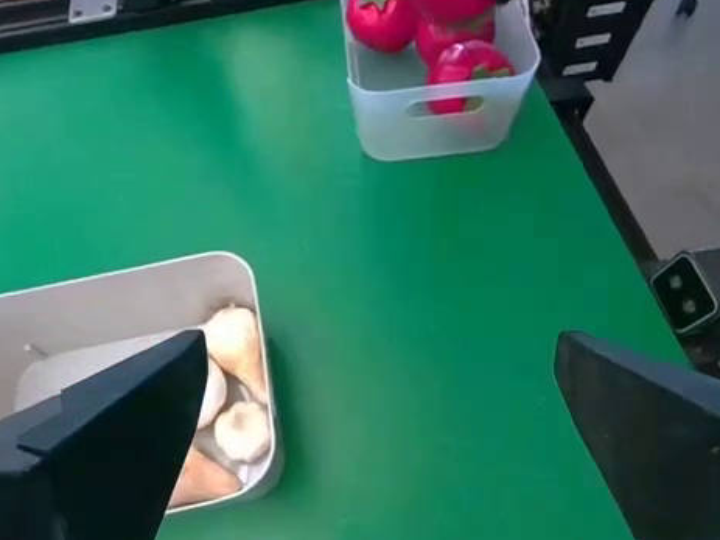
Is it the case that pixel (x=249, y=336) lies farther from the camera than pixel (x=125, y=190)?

No.

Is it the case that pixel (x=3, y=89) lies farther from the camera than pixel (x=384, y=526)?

Yes.

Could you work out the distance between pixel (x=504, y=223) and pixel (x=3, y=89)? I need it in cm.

51.4

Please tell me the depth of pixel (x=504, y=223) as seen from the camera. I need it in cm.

40.0

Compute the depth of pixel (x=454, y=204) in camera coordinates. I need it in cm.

41.1

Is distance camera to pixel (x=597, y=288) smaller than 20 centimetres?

No.

